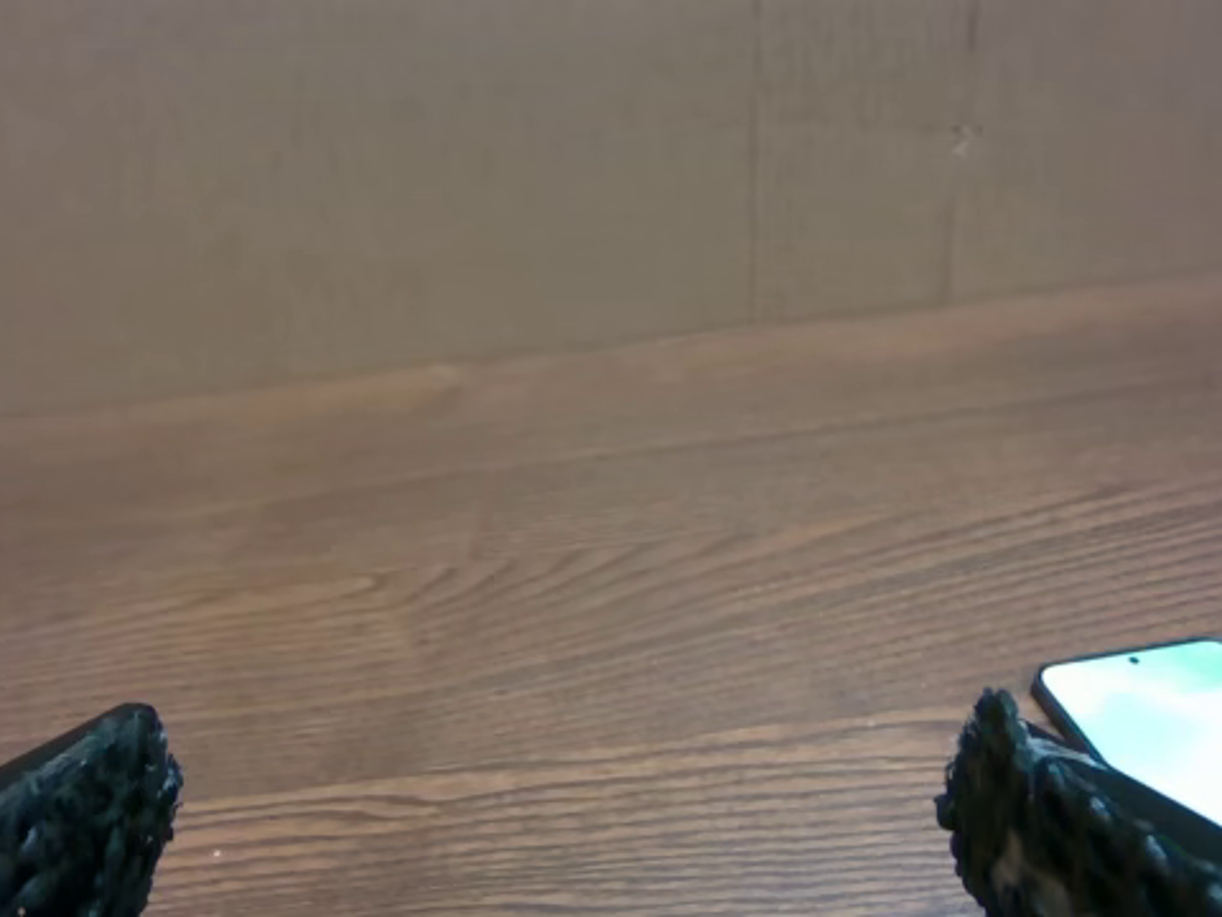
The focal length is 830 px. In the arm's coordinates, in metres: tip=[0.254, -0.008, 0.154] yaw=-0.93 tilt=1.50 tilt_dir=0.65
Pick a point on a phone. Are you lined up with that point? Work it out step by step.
Phone: pixel (1177, 711)
Where the gripper would land, going straight down: below the picture
Error right in the picture: about 0.191 m
Error up in the picture: about 0.132 m
Picture right, in the arm's axes = (cos(yaw), sin(yaw)) = (cos(-0.93), sin(-0.93)) = (0.598, -0.802)
Picture up, in the arm's axes = (-sin(yaw), cos(yaw)) = (0.802, 0.598)
Move = error right * picture right + error up * picture up = 0.191 * (0.598, -0.802) + 0.132 * (0.802, 0.598) = (0.220, -0.074) m
Goal = tip + move = (0.254, -0.008) + (0.220, -0.074) = (0.474, -0.082) m
Distance to move = sqrt(0.220^2 + (-0.074)^2) = 0.232 m
Lined up (within 0.02 m)? 0.232 >= 0.02, so no
